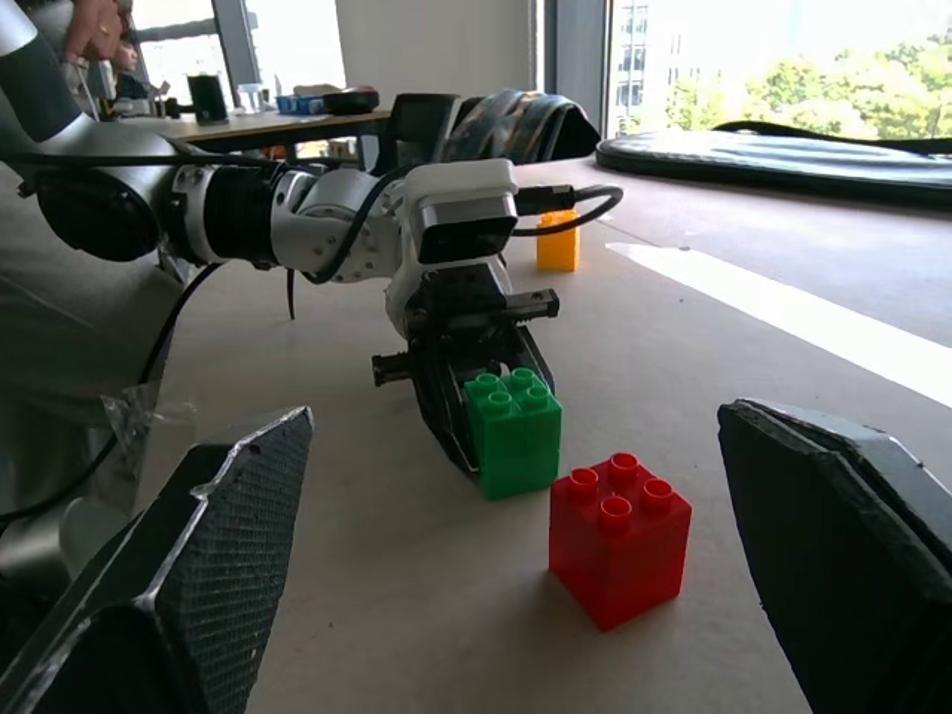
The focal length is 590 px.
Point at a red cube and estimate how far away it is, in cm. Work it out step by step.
Position in the image: (619, 537)
Edge pixels: (585, 468), (655, 608)
Size in the image = √((655 − 585)² + (608 − 468)²) = 157 px
True size ≈ 4.7 cm
Distance = focal length × true size ÷ size in the image = 590 × 4.7 ÷ 157 = 17.7 cm
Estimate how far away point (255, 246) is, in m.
0.347
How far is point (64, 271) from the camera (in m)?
0.556
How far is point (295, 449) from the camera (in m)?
0.094
